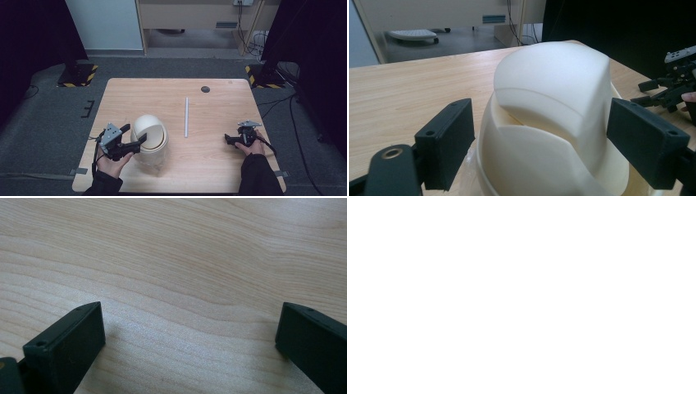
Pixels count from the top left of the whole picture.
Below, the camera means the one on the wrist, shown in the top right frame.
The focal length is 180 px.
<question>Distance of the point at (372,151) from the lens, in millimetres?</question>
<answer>254</answer>
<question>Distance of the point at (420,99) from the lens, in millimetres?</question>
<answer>351</answer>
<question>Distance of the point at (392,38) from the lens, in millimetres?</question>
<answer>1820</answer>
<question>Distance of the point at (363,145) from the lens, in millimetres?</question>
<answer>260</answer>
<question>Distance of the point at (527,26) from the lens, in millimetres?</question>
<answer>1919</answer>
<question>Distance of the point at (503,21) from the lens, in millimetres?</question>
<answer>1609</answer>
